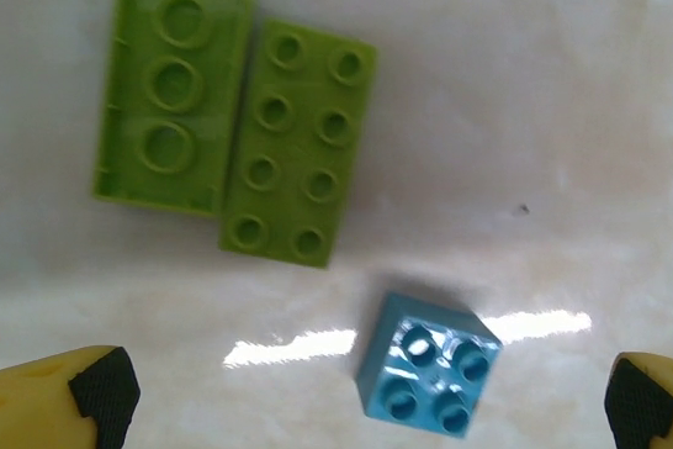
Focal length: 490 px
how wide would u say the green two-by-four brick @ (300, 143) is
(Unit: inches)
1.2 inches
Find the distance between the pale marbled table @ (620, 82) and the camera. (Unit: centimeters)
15.4 centimeters
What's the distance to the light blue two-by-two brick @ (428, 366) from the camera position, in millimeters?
133 millimeters
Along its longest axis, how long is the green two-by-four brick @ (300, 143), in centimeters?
6.2 centimeters
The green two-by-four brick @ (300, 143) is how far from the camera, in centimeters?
13.0 centimeters
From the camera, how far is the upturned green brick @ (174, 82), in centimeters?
12.4 centimeters
